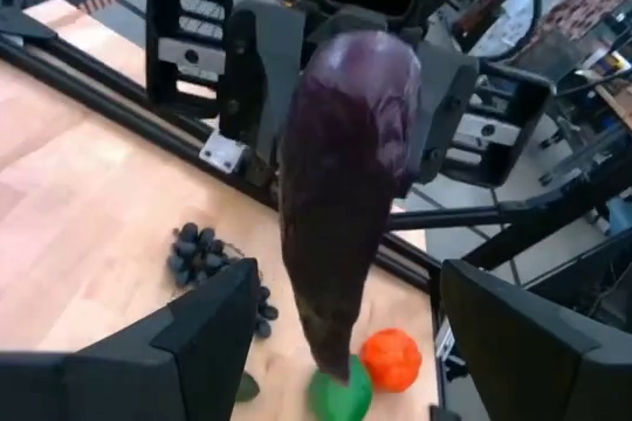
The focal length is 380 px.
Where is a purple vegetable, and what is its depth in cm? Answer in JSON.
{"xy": [345, 177], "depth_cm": 9.3}
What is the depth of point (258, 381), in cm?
40.4
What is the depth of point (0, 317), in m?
0.317
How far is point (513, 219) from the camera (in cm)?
51.6
